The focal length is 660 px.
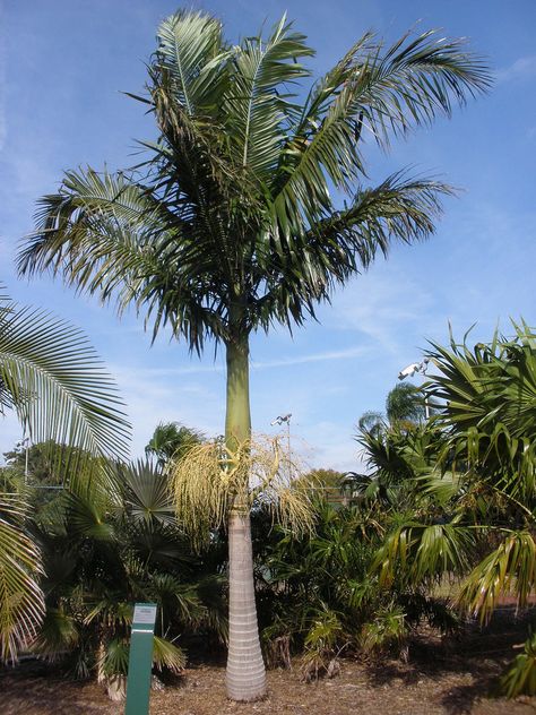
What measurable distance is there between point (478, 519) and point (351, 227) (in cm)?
373

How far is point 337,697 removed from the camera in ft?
23.9

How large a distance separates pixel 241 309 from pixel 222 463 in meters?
1.86

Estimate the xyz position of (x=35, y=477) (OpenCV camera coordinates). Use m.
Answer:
(-4.78, 2.48, 13.52)

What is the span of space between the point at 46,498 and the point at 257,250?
6.10 m

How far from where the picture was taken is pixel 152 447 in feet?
32.4

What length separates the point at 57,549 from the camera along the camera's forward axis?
7.82 metres

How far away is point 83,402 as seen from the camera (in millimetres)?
5008

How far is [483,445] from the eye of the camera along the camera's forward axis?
6.75 m

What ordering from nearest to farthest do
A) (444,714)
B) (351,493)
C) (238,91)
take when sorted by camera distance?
(444,714) → (238,91) → (351,493)

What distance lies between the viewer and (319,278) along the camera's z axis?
26.0 feet

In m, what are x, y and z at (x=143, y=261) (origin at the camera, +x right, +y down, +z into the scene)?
(-1.52, -1.16, 8.01)

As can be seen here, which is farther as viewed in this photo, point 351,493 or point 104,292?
point 351,493

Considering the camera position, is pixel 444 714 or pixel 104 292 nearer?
pixel 444 714

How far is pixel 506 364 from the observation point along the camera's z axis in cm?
663

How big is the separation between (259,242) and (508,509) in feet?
13.4

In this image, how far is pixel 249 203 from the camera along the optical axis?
7.47 meters

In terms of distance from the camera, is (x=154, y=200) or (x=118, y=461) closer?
(x=118, y=461)

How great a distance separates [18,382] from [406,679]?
5.77 metres

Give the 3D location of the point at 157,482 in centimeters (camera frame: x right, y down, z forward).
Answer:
(-139, 158, 830)

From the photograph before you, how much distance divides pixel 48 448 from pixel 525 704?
525 cm

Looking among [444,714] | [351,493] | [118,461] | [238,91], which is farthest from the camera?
[351,493]

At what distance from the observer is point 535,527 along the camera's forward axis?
6426 mm
